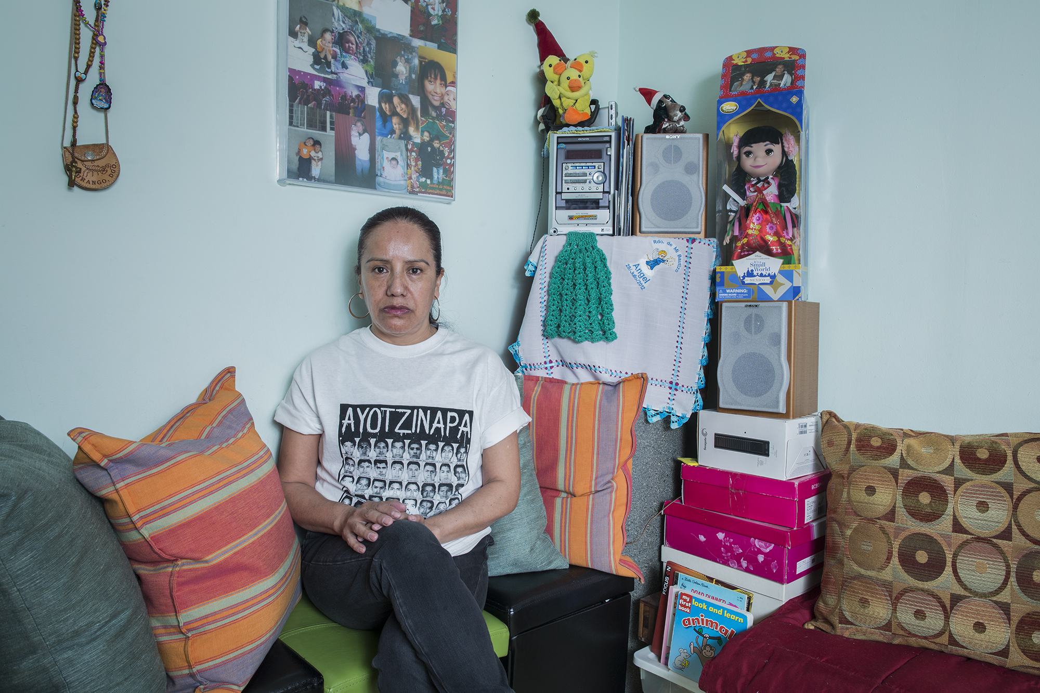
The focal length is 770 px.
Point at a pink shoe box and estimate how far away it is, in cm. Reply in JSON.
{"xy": [745, 542], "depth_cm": 152.1}
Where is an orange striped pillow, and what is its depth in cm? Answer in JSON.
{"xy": [585, 465], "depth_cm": 155.2}
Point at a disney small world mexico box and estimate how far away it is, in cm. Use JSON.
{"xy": [761, 175], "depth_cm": 162.6}
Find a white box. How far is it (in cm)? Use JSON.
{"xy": [745, 582], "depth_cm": 151.5}
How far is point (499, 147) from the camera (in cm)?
185.3
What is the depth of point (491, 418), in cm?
142.0
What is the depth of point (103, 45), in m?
1.275
